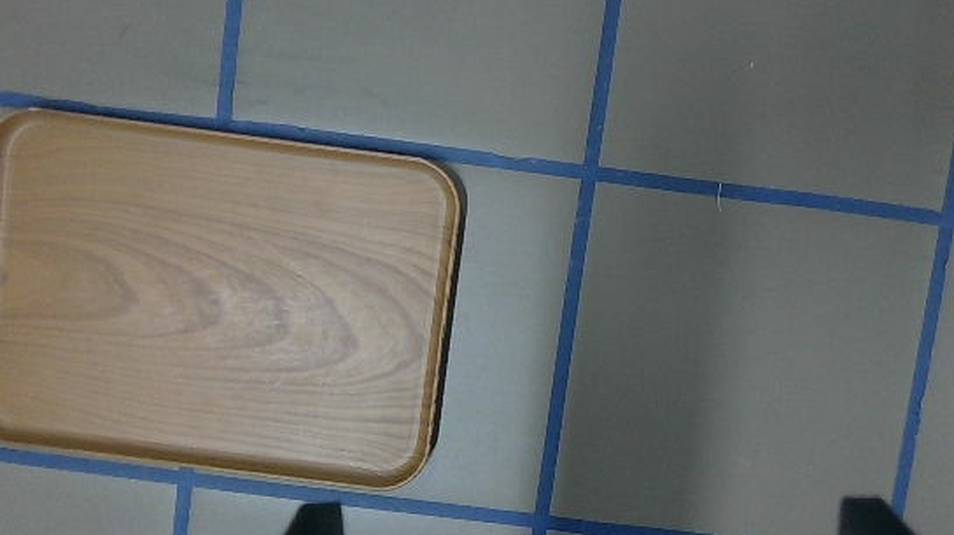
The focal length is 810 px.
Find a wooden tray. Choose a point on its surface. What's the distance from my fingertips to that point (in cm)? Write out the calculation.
Where the fingertips would meet: pixel (585, 518), depth: about 16.0 cm
Wooden tray: pixel (212, 299), depth: about 53.7 cm
Ahead = object depth - fingertip depth = 53.7 - 16.0 = 37.7 cm
Right of the fingertips: about -21.9 cm
Down from the fingertips: about -0.8 cm
Distance = sqrt(ahead^2 + right^2 + down^2) = sqrt(37.7^2 + (-21.9)^2 + (-0.8)^2) = 43.6 cm
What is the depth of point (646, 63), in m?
0.532
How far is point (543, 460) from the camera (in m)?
0.549
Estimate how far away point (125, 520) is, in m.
0.549
